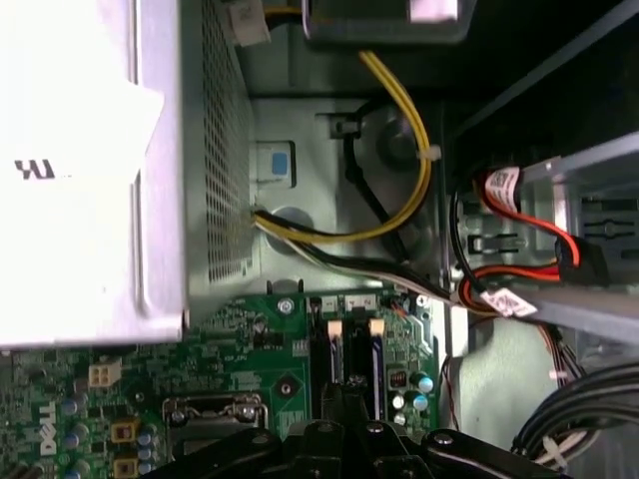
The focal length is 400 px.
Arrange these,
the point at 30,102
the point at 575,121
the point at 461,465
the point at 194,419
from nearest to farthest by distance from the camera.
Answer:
the point at 30,102, the point at 461,465, the point at 575,121, the point at 194,419

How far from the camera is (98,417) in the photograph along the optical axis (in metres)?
0.201

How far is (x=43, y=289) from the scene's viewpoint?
0.065 metres

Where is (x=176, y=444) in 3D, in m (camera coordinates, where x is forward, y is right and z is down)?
(0.199, -0.072, 0.101)

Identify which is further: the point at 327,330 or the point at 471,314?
the point at 471,314

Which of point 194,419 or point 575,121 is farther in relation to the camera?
point 194,419

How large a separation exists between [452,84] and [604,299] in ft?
0.429

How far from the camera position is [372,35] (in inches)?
2.88

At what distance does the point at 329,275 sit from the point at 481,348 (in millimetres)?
101

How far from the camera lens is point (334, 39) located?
0.237 ft

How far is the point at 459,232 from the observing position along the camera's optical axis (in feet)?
0.727

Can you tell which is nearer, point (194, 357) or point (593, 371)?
point (593, 371)

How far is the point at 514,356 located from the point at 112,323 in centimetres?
23.1

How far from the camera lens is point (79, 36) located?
6.5 cm

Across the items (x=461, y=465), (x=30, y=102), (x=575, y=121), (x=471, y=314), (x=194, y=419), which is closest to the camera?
(x=30, y=102)

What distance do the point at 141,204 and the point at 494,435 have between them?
24.2 cm

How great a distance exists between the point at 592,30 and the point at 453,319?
0.147 m

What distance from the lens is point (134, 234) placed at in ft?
0.216

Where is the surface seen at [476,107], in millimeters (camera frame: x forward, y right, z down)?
(220, 89, -77)

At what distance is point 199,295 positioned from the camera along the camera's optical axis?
76 millimetres

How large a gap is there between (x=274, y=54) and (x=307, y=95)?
55mm

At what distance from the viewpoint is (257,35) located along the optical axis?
0.442 feet

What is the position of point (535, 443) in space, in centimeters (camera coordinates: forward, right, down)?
(17.0, 9.4, 8.6)
